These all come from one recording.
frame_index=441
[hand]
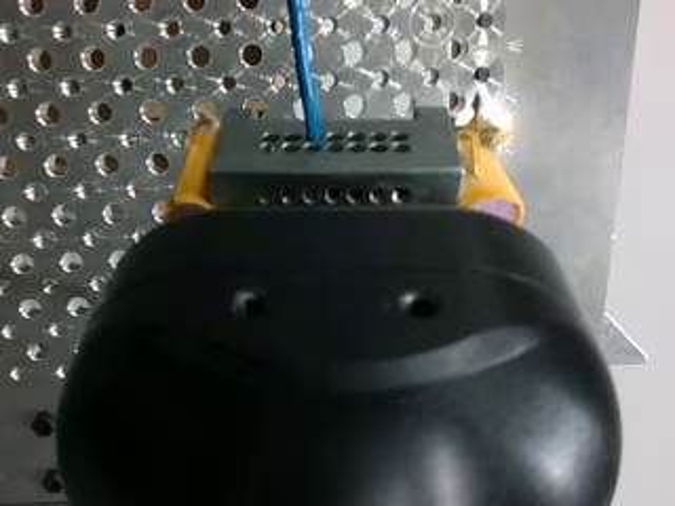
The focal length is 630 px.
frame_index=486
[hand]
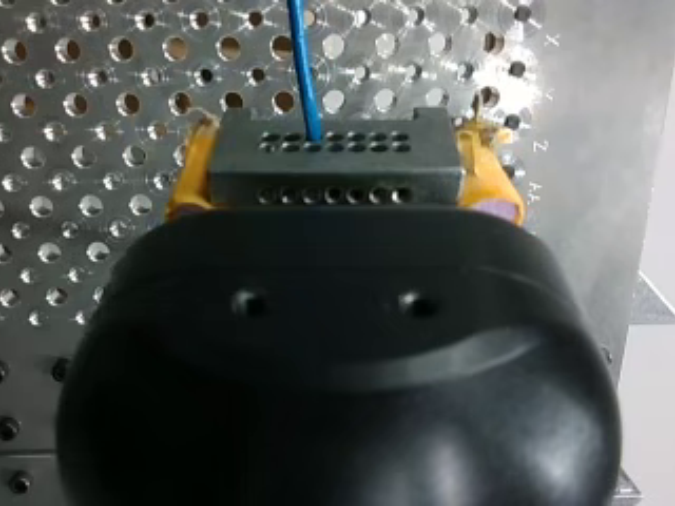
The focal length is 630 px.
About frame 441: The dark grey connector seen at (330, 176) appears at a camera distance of 118 mm.
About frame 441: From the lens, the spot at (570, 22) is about 255 mm away.
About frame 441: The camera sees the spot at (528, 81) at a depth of 260 mm.
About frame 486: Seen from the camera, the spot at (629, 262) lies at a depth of 283 mm.
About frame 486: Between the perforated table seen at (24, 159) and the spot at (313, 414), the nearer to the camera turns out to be the spot at (313, 414).
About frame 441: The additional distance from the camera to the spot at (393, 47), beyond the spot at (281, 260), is 167 mm.
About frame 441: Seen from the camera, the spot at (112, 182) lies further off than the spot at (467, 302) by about 177 mm.
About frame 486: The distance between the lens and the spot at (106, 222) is 260 mm.
